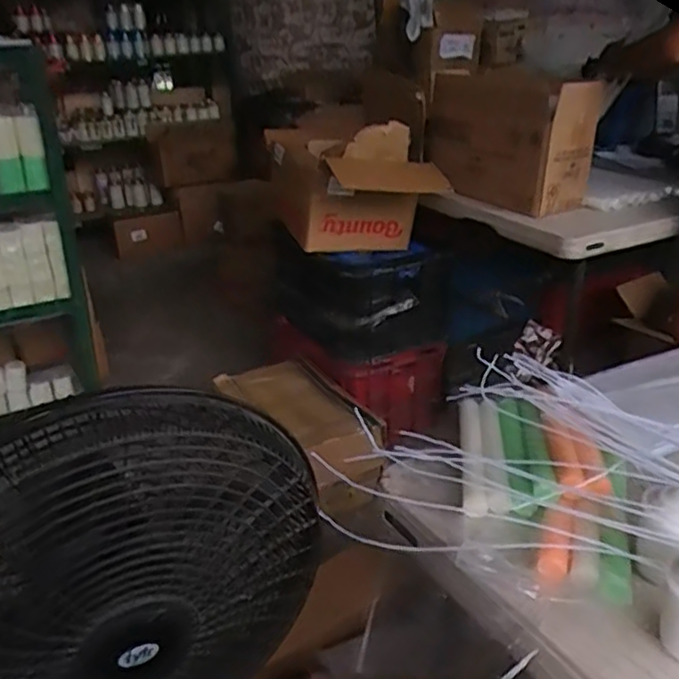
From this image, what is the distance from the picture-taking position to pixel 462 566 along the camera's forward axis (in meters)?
0.55

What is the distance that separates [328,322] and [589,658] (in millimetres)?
1528

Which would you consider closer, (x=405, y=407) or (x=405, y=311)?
(x=405, y=311)

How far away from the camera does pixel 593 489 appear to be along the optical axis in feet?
1.93

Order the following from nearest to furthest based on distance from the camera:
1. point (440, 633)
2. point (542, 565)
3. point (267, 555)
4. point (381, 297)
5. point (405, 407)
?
1. point (542, 565)
2. point (267, 555)
3. point (440, 633)
4. point (381, 297)
5. point (405, 407)

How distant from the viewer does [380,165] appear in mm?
1824

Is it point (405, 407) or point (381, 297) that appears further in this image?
point (405, 407)

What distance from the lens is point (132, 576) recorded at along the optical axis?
0.55m

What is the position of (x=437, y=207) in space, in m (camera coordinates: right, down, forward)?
(0.272, -0.365, 1.836)

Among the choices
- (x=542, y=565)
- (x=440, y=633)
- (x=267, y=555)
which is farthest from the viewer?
(x=440, y=633)

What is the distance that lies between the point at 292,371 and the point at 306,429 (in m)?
0.25

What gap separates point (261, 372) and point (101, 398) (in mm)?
1402

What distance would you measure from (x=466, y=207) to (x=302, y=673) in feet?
3.82

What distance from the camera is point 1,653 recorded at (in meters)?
0.52

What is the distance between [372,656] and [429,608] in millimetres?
133

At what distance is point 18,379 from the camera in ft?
6.45

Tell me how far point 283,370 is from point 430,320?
0.46 metres

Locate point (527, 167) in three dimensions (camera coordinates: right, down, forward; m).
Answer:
(0.435, -0.398, 1.543)

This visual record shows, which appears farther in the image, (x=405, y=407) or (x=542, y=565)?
(x=405, y=407)

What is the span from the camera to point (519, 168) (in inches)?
61.60

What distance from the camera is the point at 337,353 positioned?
79.42 inches

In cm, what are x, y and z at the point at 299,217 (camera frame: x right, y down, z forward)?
(-10.9, -33.3, 181.9)

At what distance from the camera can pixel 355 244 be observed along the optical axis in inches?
74.37
